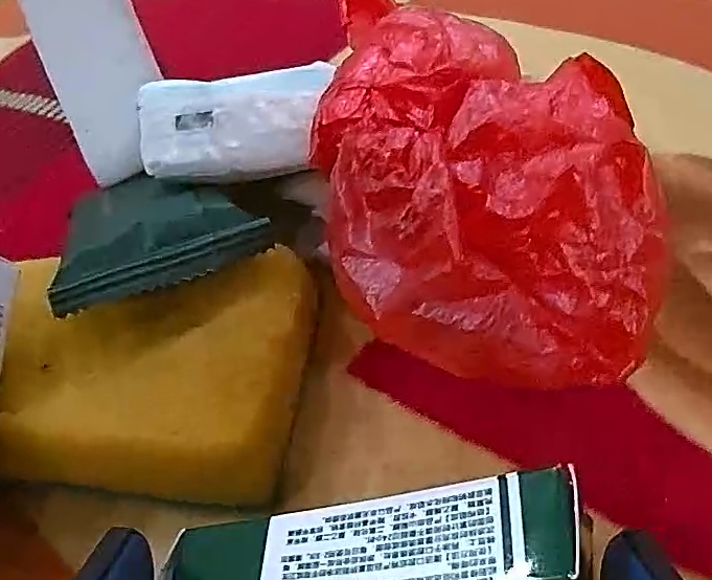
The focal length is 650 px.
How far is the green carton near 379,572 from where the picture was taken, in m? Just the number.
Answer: 0.092
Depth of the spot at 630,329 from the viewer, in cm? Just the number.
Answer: 9.2
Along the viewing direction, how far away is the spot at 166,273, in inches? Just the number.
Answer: 5.4
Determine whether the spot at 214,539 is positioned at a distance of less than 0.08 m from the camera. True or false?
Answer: False
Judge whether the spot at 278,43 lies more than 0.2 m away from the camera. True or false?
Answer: True
